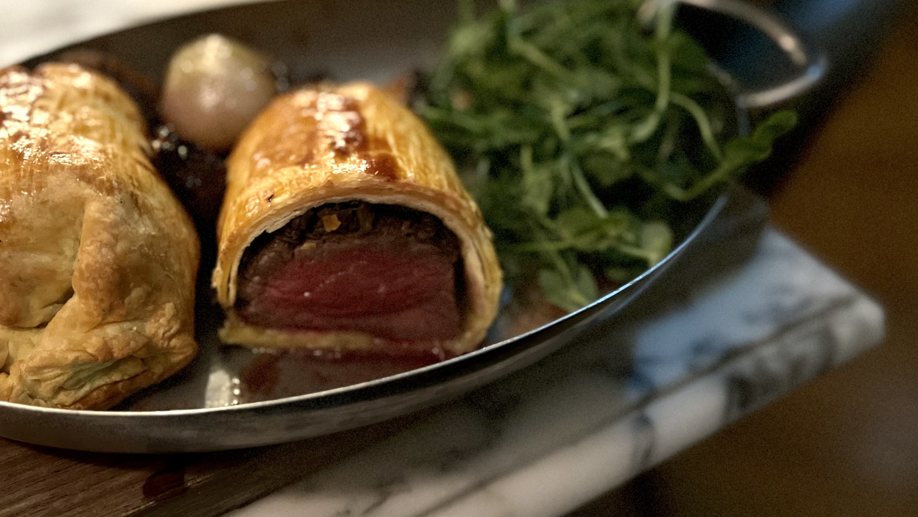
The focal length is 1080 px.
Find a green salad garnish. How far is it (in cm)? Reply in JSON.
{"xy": [586, 128], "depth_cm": 38.7}
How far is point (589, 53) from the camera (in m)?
0.41
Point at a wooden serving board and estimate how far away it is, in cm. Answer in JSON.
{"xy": [46, 509], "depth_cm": 27.9}
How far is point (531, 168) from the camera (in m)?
0.38
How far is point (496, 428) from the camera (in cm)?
32.1
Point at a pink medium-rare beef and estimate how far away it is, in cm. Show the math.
Position in the image: (357, 274)
Edge pixels: (239, 274), (461, 274)
Apparent size = 461 − 239 = 222 px
Actual size ≈ 6.8 cm
Depth = focal length × actual size / apparent size = 1080 × 6.8 / 222 = 33.1 cm
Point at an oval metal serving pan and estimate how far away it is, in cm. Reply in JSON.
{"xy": [189, 396], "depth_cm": 32.1}
